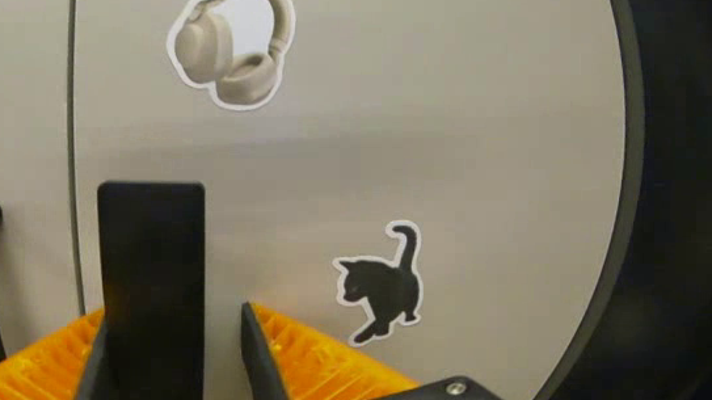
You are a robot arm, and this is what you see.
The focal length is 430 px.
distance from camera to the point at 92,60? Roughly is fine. Relative to the camera, the point at 92,60 sits at a depth of 12 centimeters.
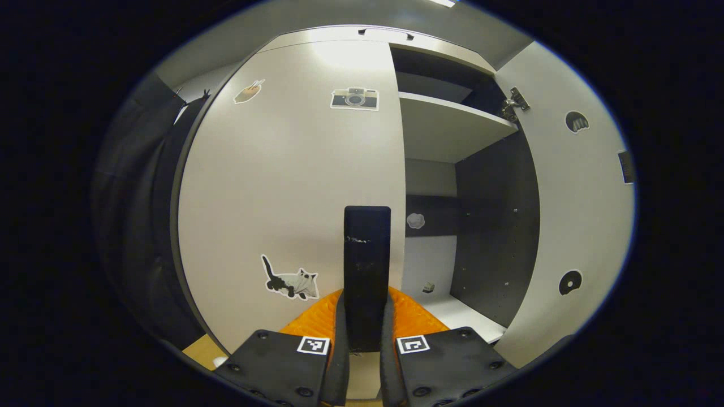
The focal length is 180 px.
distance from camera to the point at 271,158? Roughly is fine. Relative to the camera, the point at 271,158 sits at a depth of 15 centimeters.
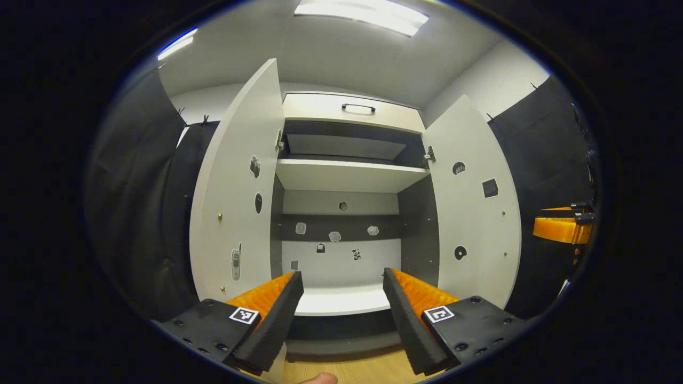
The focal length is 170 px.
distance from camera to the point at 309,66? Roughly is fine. Relative to the camera, the point at 309,66 sits at a depth of 162 centimeters.
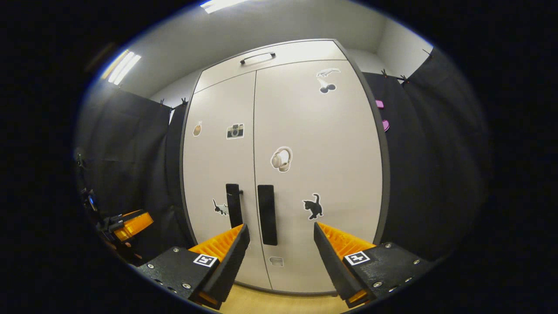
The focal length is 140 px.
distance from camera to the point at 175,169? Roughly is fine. Relative to the camera, the point at 175,169 sits at a depth of 74 centimeters.
